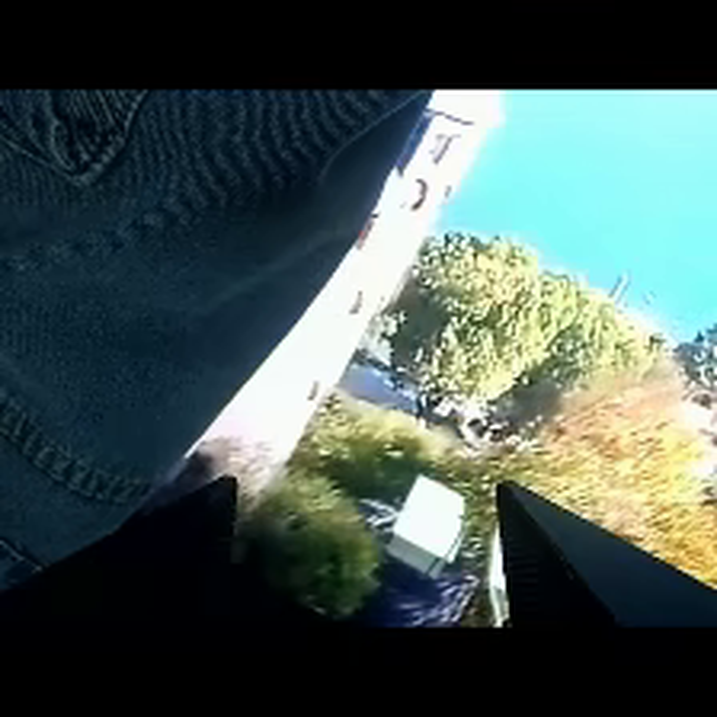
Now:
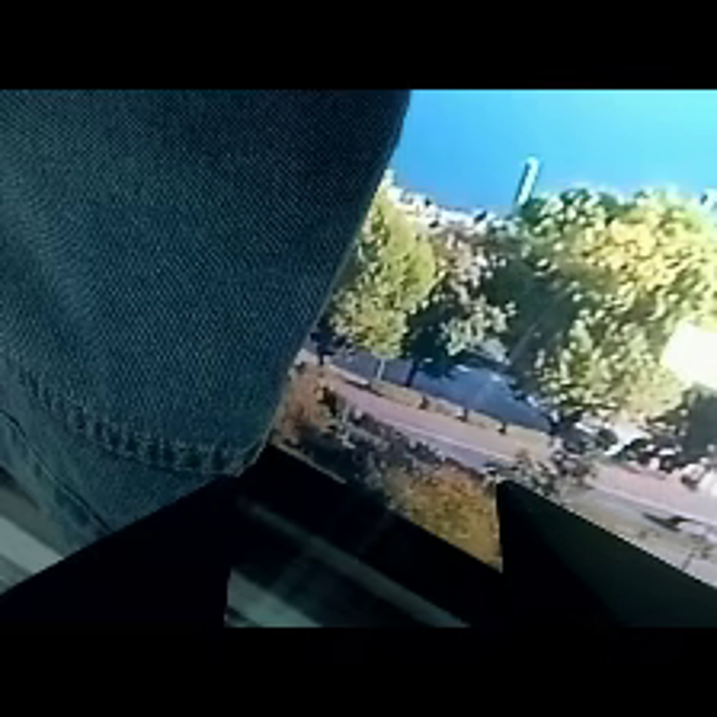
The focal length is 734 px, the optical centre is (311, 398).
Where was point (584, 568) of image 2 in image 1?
on the gripper
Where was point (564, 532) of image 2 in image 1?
on the gripper
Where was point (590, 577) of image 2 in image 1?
on the gripper
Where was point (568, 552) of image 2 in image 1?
on the gripper
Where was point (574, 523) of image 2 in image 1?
on the gripper
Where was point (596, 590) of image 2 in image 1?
on the gripper
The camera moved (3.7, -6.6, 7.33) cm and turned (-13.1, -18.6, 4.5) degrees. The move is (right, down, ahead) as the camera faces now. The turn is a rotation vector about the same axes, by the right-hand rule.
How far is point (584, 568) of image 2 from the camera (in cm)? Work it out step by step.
Match in image 1: it moves with the camera, so can't triangulate
Depth by eye ≈ 13.3 cm
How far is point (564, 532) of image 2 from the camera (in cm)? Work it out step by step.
Match in image 1: it moves with the camera, so can't triangulate
Depth by eye ≈ 14.4 cm
